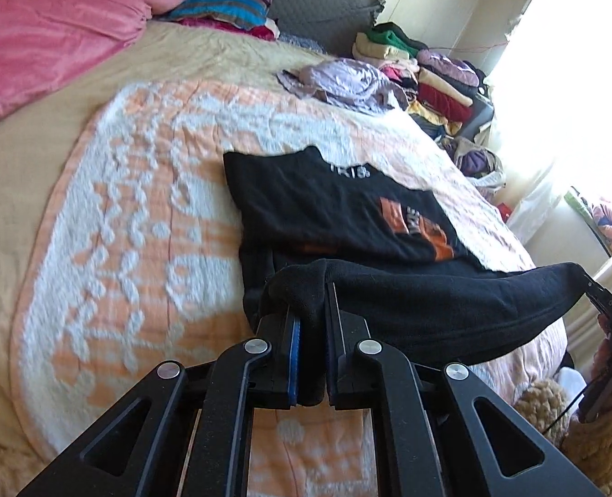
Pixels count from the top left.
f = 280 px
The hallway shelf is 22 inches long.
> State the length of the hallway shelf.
22 inches.
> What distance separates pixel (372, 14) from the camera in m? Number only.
1.544
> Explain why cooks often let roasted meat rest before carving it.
Resting helps the meat keep more of its juices when it is cut.
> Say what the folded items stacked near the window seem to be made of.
Fabric.
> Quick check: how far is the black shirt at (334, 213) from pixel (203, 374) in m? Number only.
0.303
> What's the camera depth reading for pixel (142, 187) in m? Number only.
0.287
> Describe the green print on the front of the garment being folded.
The print on the garment is orange, not green.
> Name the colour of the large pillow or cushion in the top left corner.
It is pink.
